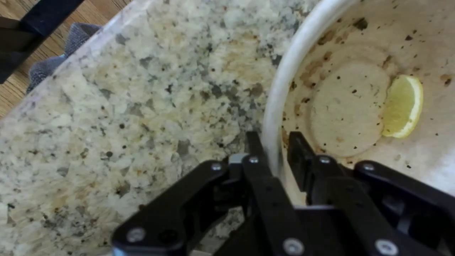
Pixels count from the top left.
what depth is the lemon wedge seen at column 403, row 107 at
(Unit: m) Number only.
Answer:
0.194
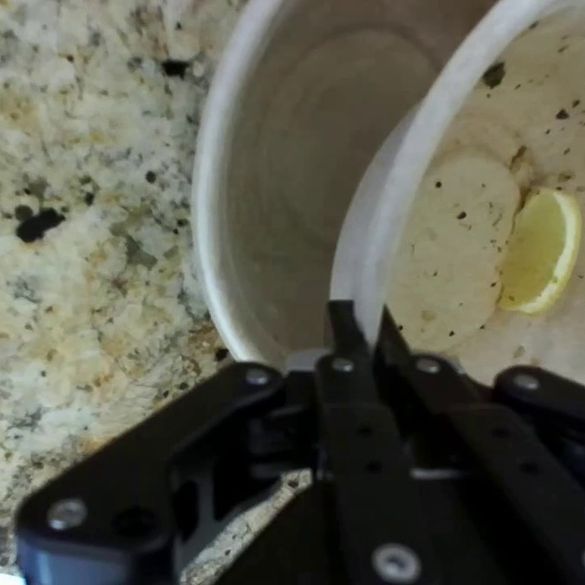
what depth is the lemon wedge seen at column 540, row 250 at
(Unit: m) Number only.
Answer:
0.248
